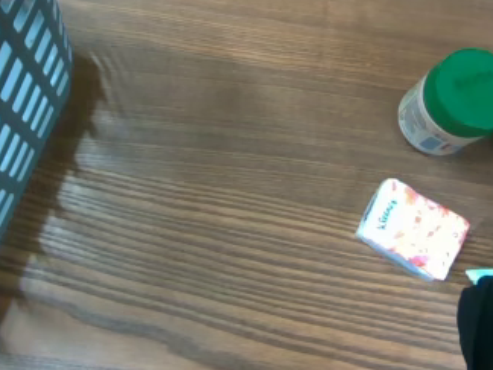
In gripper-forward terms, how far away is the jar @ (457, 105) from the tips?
Around 11 inches to go.

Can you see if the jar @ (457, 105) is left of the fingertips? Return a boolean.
False

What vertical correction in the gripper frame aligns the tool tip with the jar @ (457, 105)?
Move 3 inches down.

